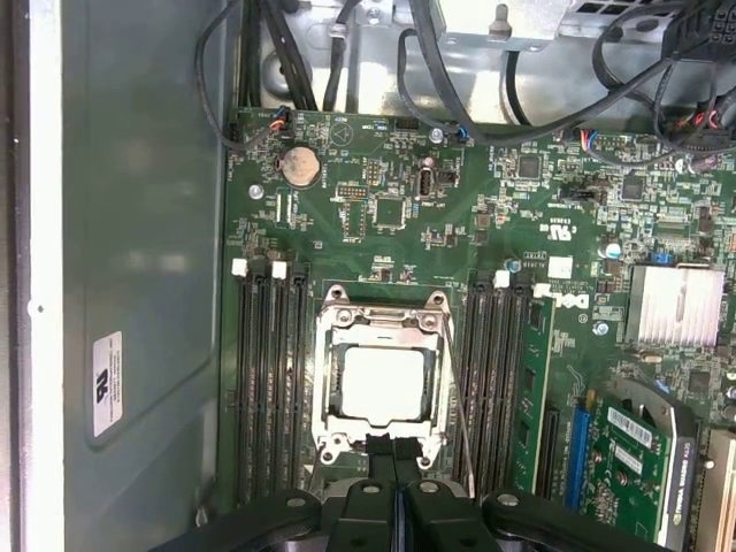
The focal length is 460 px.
Between the motherboard @ x=380, y=220 and point x=62, y=293, the more distant from the lens is the motherboard @ x=380, y=220.
The camera sees point x=714, y=250 at a depth of 255 mm.
The distance of point x=284, y=280 from point x=522, y=204 is about 137 mm.
The range from the camera to point x=284, y=280 is 245 mm.
Depth comparison of point x=406, y=503 and point x=522, y=204: the farther is point x=522, y=204.
